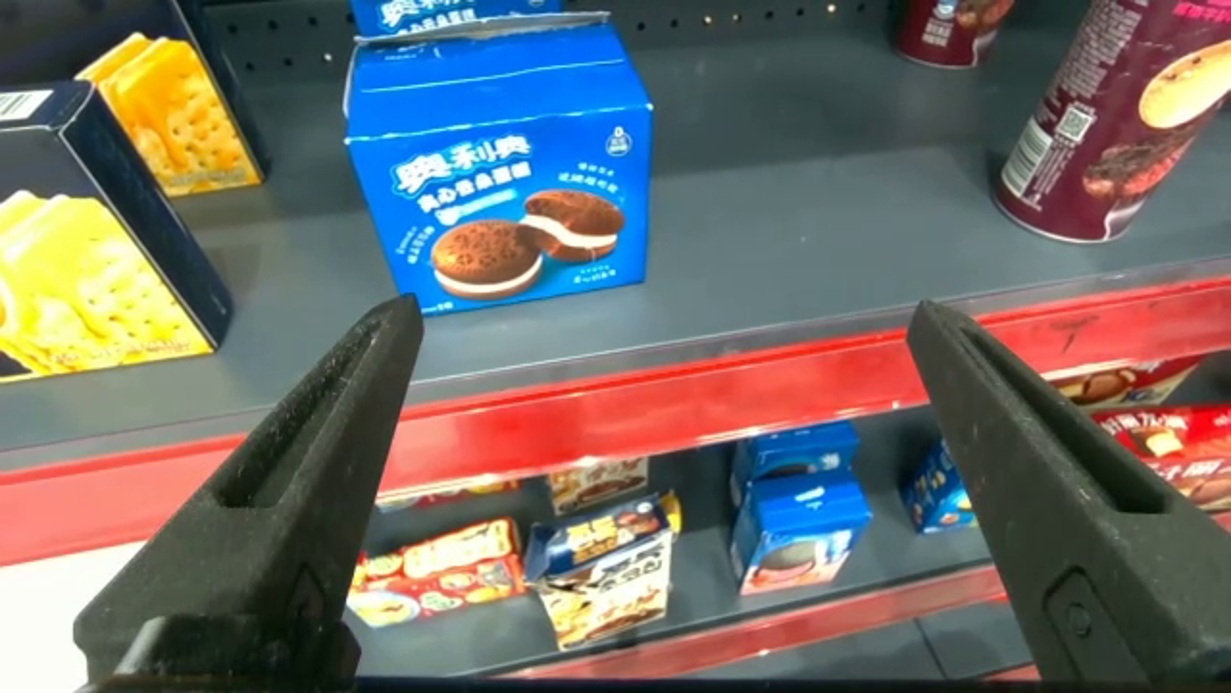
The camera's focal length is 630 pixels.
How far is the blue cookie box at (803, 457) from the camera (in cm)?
58.7
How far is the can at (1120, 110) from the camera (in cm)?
27.1
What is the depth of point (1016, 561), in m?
0.089
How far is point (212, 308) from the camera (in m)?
0.271
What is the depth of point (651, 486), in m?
0.655
